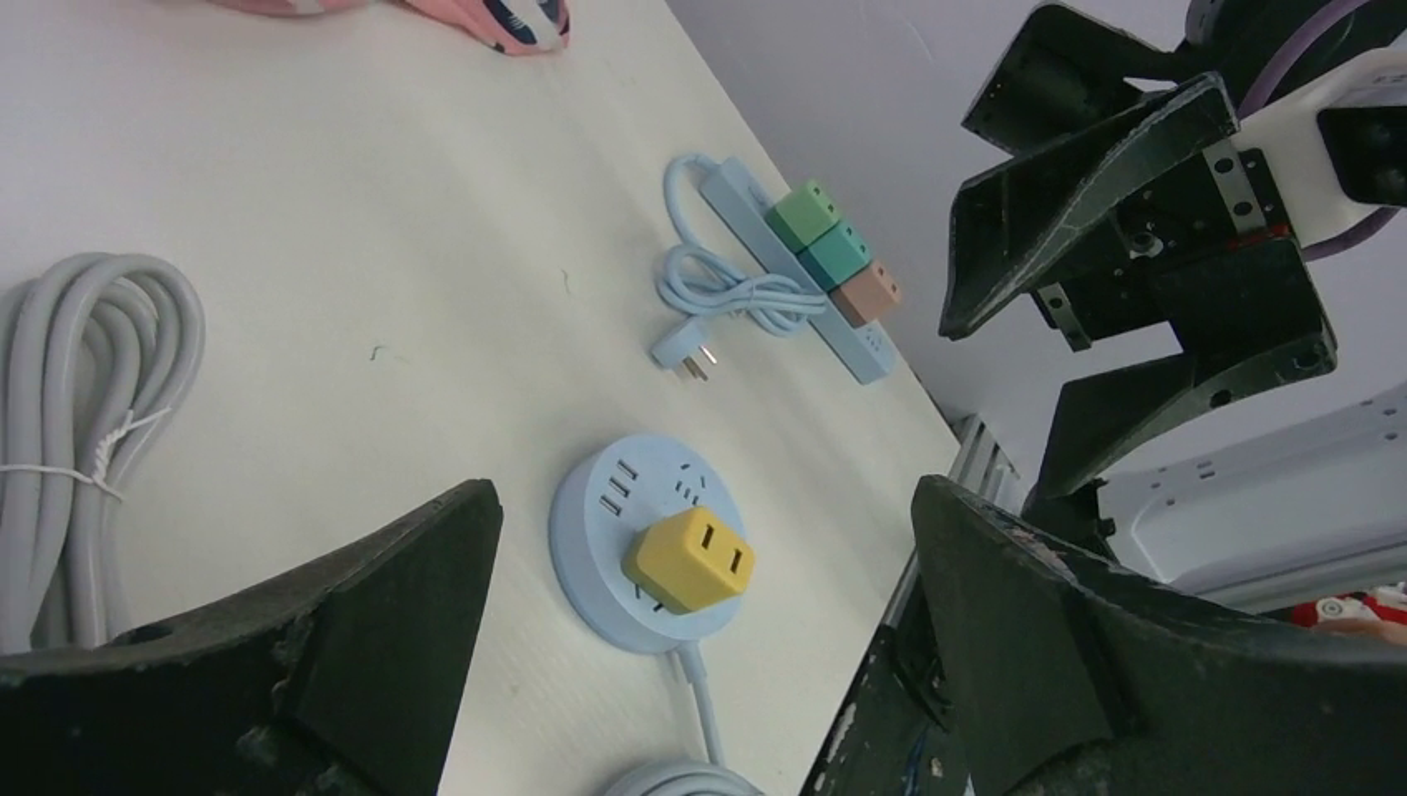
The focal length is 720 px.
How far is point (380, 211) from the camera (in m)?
0.357
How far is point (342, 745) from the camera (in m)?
0.085
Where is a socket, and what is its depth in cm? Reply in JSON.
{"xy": [730, 189], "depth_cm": 58.1}
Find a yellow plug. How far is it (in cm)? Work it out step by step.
Position in the image: (691, 559)
Edges: (650, 527), (730, 597)
Size in pixels = sqrt((730 - 650)**2 + (597 - 527)**2) = 106 px
Actual size ~ 4.7 cm
Distance from the camera = focal length * actual size / size in pixels = 720 * 4.7 / 106 = 31.9 cm
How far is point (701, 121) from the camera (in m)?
0.650
